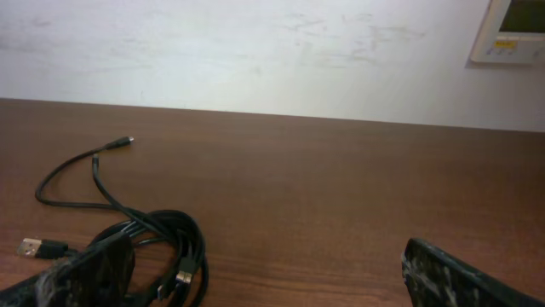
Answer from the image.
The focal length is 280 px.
Prompt: Looking at the image, how far left or right of the fingertips is the coil at pixel (162,239)?
Response: left by 121 millimeters

Prompt: From this vantage point, how far off is the coil at pixel (162,239)?
Response: 307 millimeters

